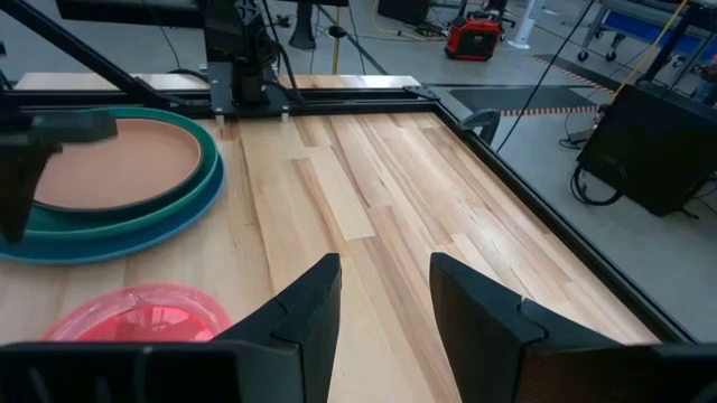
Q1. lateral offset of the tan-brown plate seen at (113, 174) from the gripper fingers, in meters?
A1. 0.296 meters to the left

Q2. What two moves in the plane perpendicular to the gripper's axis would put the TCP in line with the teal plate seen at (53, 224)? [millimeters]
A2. 308 millimeters to the left, then 86 millimeters down

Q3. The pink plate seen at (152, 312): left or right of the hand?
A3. left

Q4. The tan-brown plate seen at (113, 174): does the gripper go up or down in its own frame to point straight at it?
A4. down

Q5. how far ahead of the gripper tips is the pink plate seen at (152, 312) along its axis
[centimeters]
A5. 17.7 centimeters

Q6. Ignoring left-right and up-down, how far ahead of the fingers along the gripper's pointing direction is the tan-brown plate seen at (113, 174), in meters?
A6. 0.310 meters

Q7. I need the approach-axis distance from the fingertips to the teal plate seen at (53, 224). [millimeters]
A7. 225 millimeters

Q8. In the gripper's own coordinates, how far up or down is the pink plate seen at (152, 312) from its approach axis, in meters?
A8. 0.153 meters down

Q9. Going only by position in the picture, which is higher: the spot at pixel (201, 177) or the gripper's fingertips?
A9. the spot at pixel (201, 177)

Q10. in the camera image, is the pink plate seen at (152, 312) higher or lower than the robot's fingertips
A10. lower

